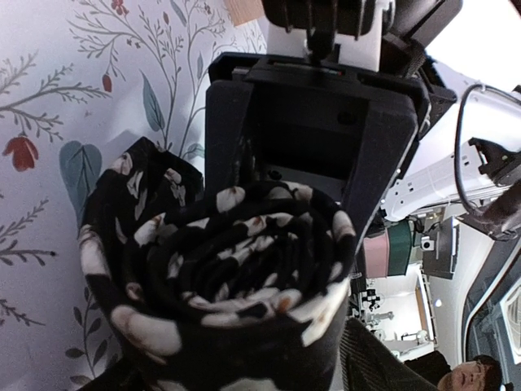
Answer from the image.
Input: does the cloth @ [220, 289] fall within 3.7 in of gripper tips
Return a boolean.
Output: true
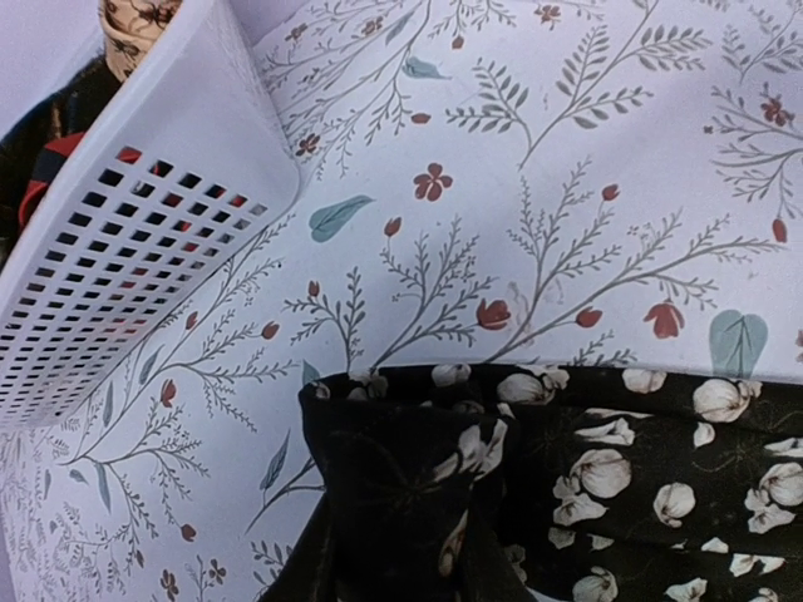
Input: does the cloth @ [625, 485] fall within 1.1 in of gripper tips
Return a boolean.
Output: false
